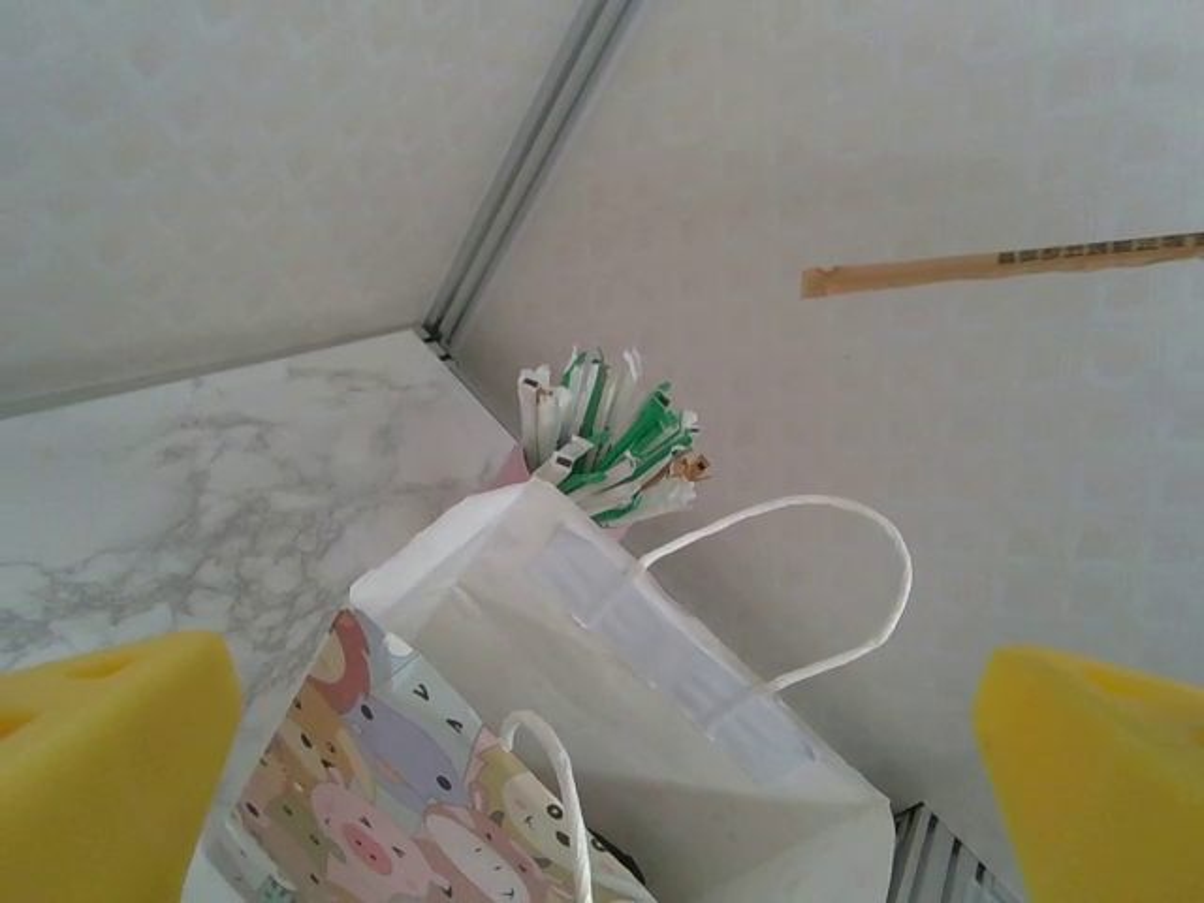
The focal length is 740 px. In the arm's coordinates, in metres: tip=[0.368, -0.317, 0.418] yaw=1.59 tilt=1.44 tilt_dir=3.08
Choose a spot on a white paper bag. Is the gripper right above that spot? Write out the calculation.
White paper bag: at (540, 619)
Spot straight below the gripper: below the picture
Gap right in the picture: about 0.075 m
Gap up in the picture: about 0.176 m
Picture right, in the arm's axes = (cos(yaw), sin(yaw)) = (cos(1.59), sin(1.59)) = (-0.019, 1.000)
Picture up, in the arm's axes = (-sin(yaw), cos(yaw)) = (-1.000, -0.019)
Move = gap right * picture right + gap up * picture up = 0.075 * (-0.019, 1.000) + 0.176 * (-1.000, -0.019) = (-0.177, 0.072) m
Goal = tip + move = (0.368, -0.317) + (-0.177, 0.072) = (0.191, -0.245) m
Distance to move = sqrt((-0.177)^2 + 0.072^2) = 0.191 m
Lined up (within 0.02 m)? 0.191 >= 0.02, so no
